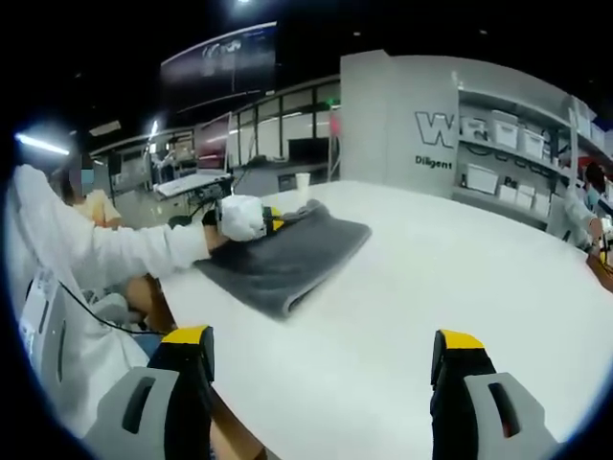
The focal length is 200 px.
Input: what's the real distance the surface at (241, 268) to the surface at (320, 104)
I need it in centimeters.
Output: 399 cm
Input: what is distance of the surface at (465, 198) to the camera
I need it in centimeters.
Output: 194 cm
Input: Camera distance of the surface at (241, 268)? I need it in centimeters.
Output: 33 cm
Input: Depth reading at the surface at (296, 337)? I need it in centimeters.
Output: 23 cm
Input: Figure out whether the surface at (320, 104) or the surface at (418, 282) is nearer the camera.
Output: the surface at (418, 282)
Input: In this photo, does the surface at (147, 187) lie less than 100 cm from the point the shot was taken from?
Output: no
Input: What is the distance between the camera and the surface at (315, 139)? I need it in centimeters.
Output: 307 cm
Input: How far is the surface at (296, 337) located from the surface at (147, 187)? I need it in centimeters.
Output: 514 cm
